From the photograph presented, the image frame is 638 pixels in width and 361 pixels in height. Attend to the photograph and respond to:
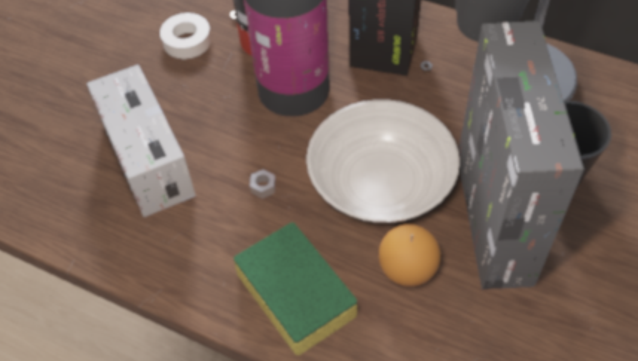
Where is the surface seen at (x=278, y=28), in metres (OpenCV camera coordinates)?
(-0.042, -0.157, 0.800)

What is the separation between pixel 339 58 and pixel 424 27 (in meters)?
0.122

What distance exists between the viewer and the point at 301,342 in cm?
72.0

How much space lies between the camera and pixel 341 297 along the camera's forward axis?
73.6 cm

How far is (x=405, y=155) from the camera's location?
0.869 metres

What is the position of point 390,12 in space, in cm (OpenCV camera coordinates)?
(8.0, -18.9, 86.8)

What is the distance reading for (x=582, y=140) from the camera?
0.831 meters

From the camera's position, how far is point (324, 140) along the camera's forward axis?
2.798 feet

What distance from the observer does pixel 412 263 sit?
0.738 metres

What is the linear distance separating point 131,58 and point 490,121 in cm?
49.3

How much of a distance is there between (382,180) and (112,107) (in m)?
0.304

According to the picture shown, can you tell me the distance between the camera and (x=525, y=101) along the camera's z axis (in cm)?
65.1

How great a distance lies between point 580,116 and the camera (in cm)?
81.5

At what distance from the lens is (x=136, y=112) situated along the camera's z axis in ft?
2.722

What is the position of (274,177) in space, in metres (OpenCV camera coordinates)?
(-0.049, -0.003, 0.848)
